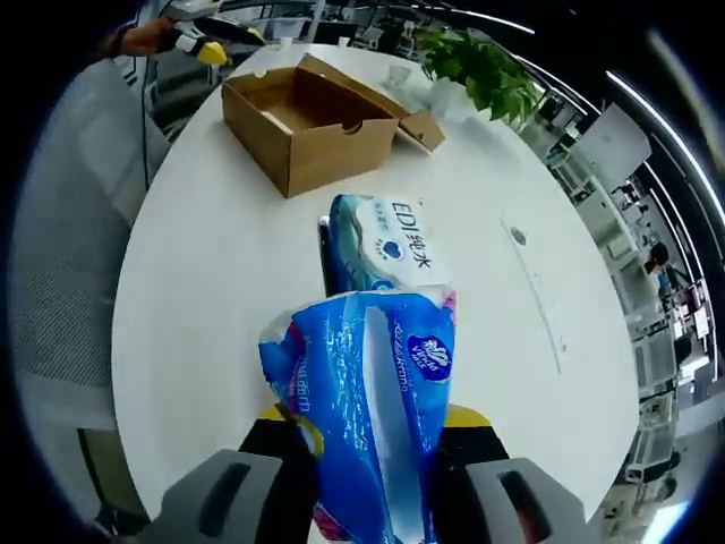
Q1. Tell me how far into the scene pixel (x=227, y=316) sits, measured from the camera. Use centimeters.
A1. Approx. 18.3 cm

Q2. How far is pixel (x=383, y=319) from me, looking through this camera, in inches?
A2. Approx. 3.3 in

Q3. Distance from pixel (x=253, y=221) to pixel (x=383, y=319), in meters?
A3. Approx. 0.217 m

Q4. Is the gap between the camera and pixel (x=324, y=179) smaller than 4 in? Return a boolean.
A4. False

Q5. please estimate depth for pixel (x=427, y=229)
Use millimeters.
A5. Approx. 204 mm

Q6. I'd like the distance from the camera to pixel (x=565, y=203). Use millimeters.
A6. Approx. 613 mm

